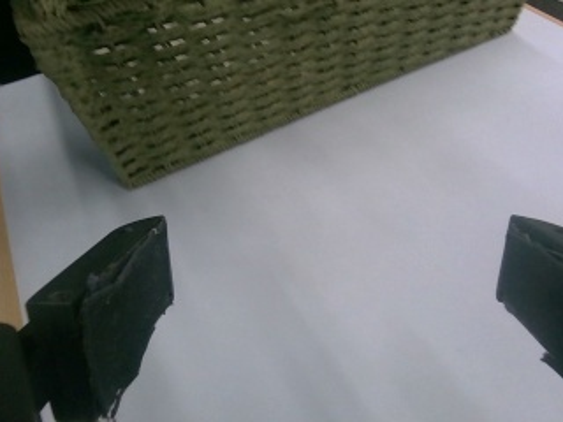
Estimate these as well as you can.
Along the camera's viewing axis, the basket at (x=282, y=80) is 10.5 inches out.
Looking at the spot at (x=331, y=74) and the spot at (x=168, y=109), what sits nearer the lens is the spot at (x=168, y=109).
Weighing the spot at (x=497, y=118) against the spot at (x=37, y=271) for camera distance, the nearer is the spot at (x=37, y=271).
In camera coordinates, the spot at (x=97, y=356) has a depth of 2.6 inches.
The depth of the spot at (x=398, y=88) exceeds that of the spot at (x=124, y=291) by 9.5 inches.
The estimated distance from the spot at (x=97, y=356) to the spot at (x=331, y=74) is 10.3 inches.
